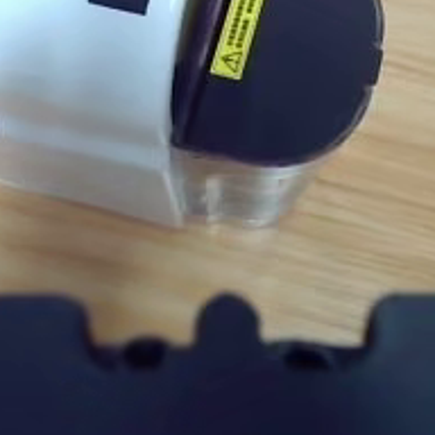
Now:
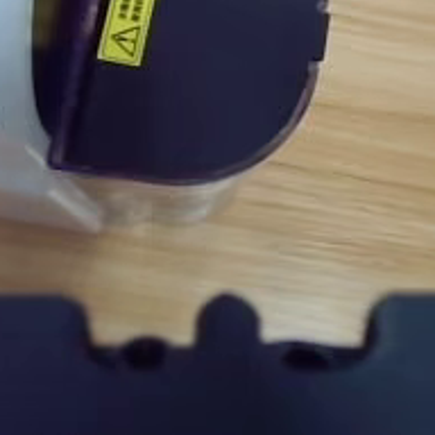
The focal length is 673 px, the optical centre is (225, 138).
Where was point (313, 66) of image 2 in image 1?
[368, 88]
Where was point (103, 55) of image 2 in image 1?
[214, 70]
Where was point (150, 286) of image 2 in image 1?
[220, 278]
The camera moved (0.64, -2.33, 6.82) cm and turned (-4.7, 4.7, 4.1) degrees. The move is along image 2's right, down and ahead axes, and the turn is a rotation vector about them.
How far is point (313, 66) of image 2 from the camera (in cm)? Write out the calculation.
In image 1: (368, 88)
Lens distortion: small
Without the rotation = (368, 88) rotated by (4.7, -4.7, -4.1) degrees = (306, 25)
Parallax in y = 25 - 66 = -41 px
Pixels from centre = 25 - 138 = -113 px
Depth = (focal length * move down - pixels from centre * move ahead) / parallax = (673 * (-2.33) - (-113) * 6.82) / (-41) = (-1568.09 - (-770.66)) / (-41) = -797.43 / (-41) = 19.4 cm
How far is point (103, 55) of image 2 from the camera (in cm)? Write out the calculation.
In image 1: (214, 70)
Lens distortion: small
Without the rotation = (214, 70) rotated by (4.7, -4.7, -4.1) degrees = (151, 16)
Parallax in x = 151 - 103 = 48 px
Pixels from centre = 151 - 225 = -74 px
Depth = (focal length * move right - pixels from centre * move ahead) / parallax = (673 * 0.64 - (-74) * 6.82) / 48 = (430.72 - (-504.68)) / 48 = 935.4 / 48 = 19.5 cm
